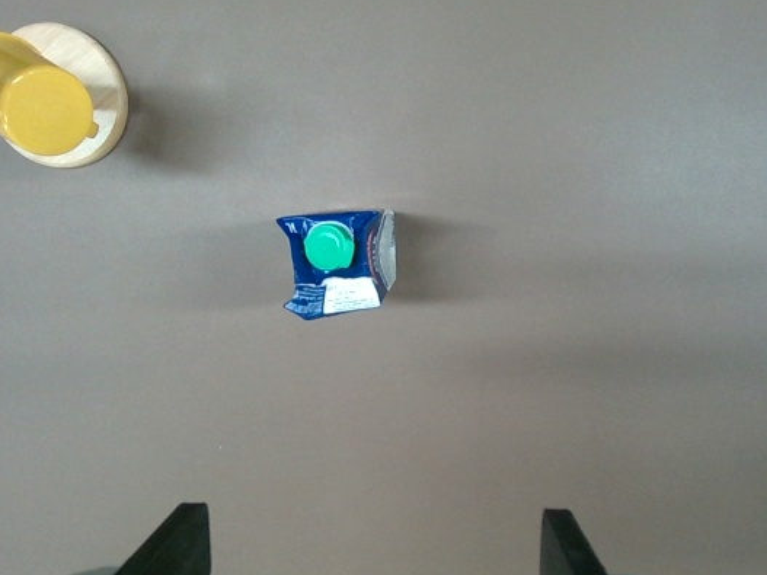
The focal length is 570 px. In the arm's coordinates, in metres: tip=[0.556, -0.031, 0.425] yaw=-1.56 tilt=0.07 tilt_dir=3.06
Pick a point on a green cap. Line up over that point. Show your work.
Green cap: at (328, 243)
Spot straight below the gripper: (405, 321)
Error right in the image: about -0.045 m
Error up in the image: about 0.084 m
Image right, in the arm's axes = (cos(yaw), sin(yaw)) = (cos(-1.56), sin(-1.56)) = (0.011, -1.000)
Image up, in the arm's axes = (-sin(yaw), cos(yaw)) = (1.000, 0.011)
Move = error right * image right + error up * image up = -0.045 * (0.011, -1.000) + 0.084 * (1.000, 0.011) = (0.084, 0.046) m
Target = tip + move = (0.556, -0.031) + (0.084, 0.046) = (0.640, 0.015) m
Distance to move = sqrt(0.084^2 + 0.046^2) = 0.096 m
Lined up before moving (within 0.02 m)? 0.096 >= 0.02, so no
